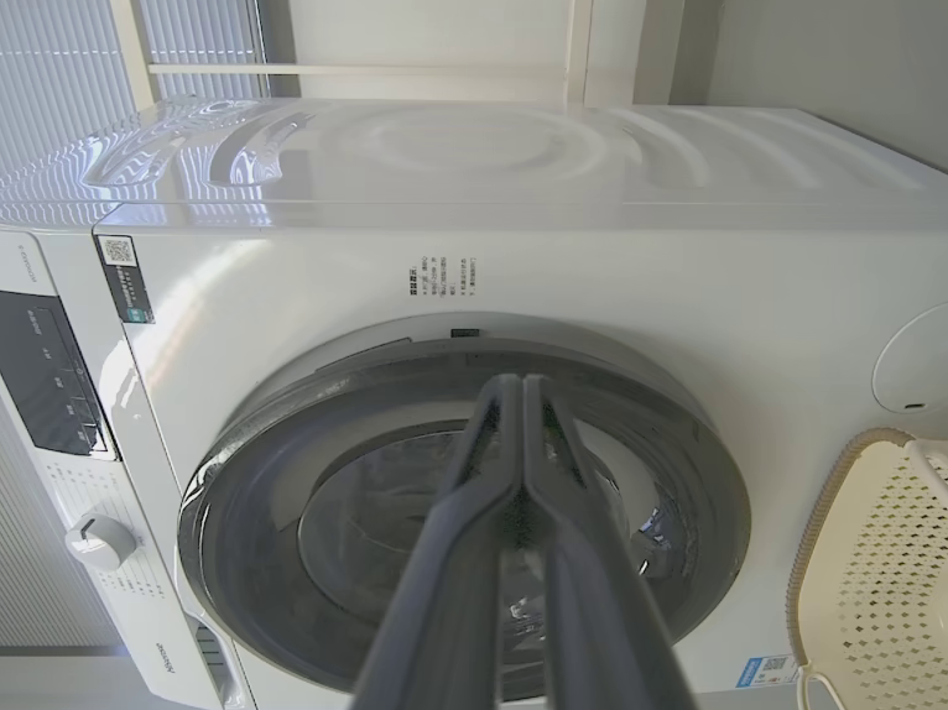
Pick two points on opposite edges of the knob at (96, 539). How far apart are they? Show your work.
True size ≈ 5.1 cm
Endpoints: (77, 522), (122, 562)
Size in pixels = √((122 − 77)² + (562 − 522)²) = 60 px
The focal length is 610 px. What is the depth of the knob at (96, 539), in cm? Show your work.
Distance = focal length × true size ÷ size in pixels = 610 × 5.1 ÷ 60 = 51.9 cm
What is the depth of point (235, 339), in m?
0.416
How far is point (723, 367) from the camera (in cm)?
44.7
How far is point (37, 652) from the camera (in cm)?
179.9
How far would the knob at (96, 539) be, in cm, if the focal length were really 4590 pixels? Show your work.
Distance = focal length × true size ÷ size in pixels = 4590 × 5.1 ÷ 60 = 390.1 cm
